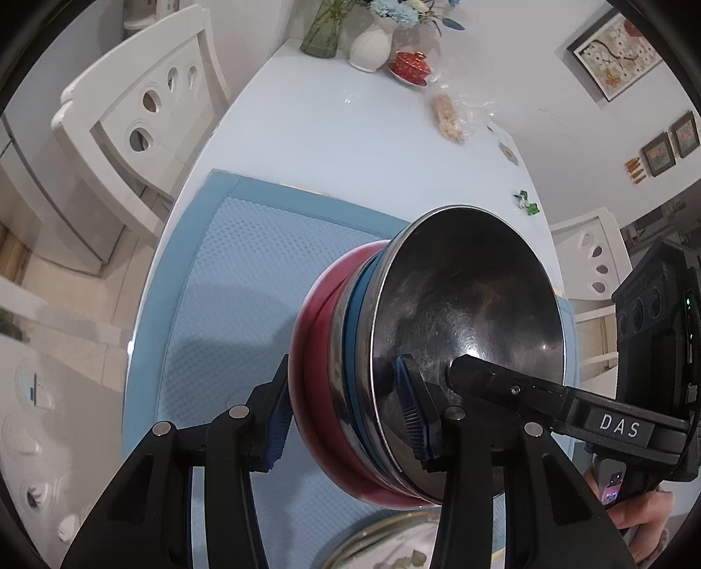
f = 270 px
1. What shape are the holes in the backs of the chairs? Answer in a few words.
round to oval
2. how far away is the light blue mat at (x=228, y=285) from the blue steel bowl at (x=464, y=315)
Tell me briefly.
They're about 0.203 meters apart.
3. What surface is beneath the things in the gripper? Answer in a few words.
a light blue mat on a white table
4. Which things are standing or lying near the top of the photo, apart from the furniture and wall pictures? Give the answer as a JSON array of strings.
["green glass vase", "white vase", "blue and white flowers", "red lidded cup", "clear plastic bag with something tan inside"]
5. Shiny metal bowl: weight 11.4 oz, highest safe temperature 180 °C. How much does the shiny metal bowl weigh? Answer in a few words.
11.4 oz
6. How far does the camera sit from the blue steel bowl at (x=464, y=315)? Tell me briefly.
Maybe 0.147 meters.
